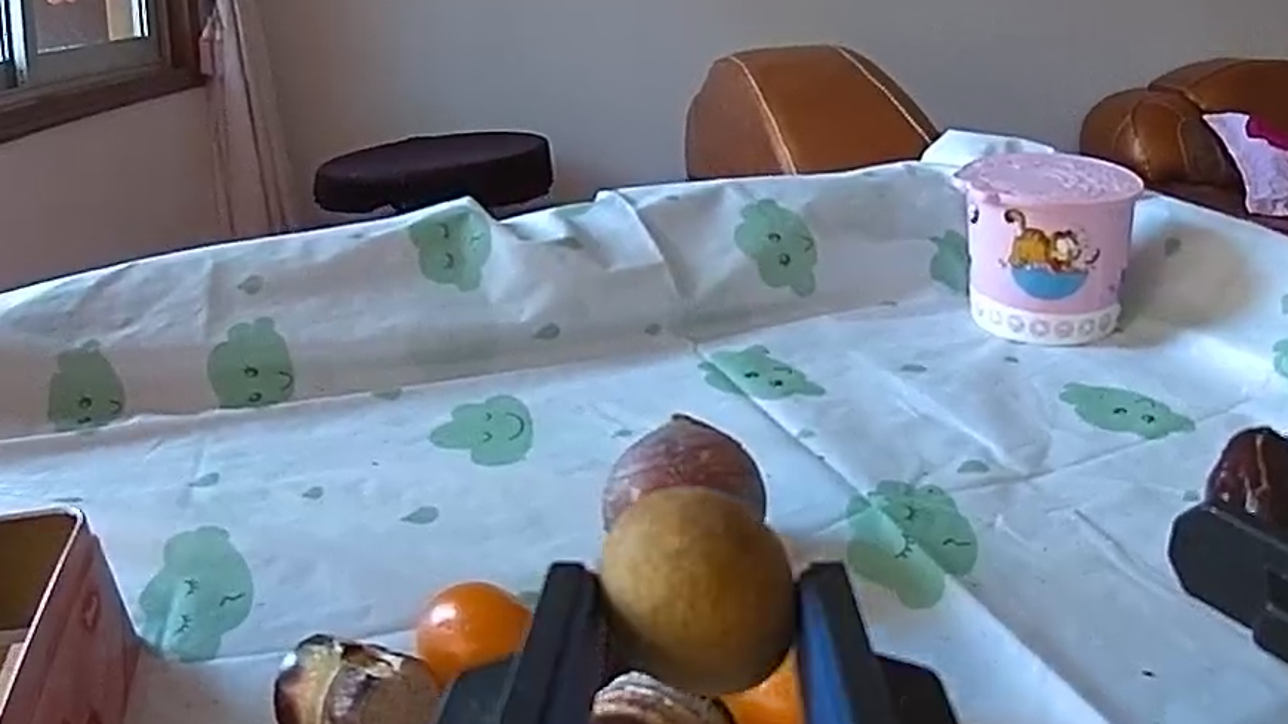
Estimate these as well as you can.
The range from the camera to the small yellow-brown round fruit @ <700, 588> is 10.9 centimetres.
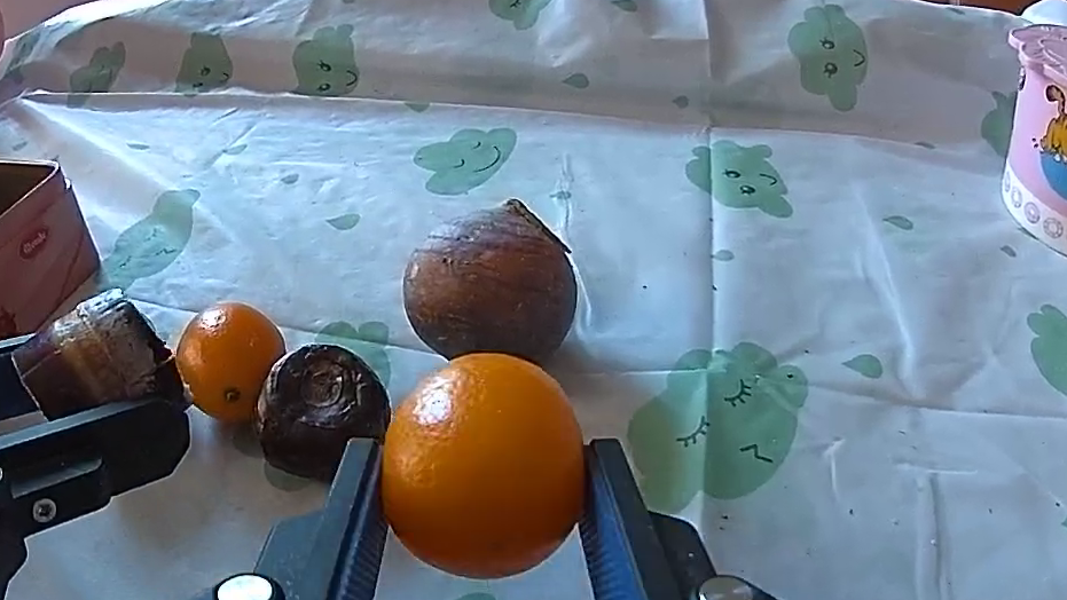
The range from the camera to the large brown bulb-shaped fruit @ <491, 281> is 18.6 centimetres.
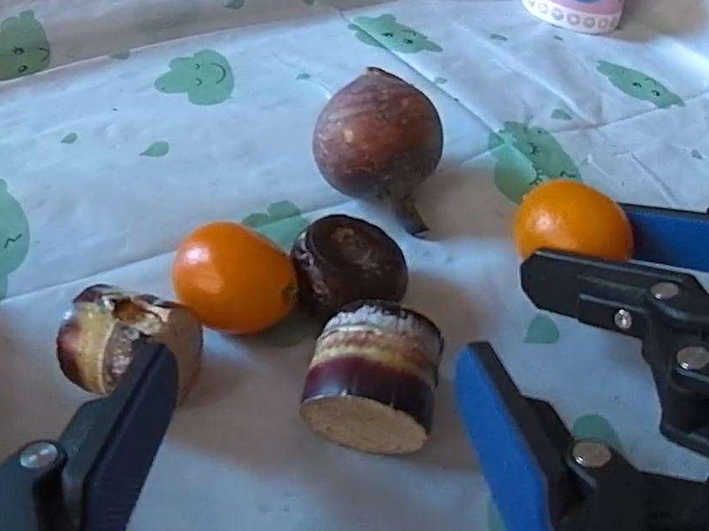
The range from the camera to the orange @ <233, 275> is 14.5 centimetres.
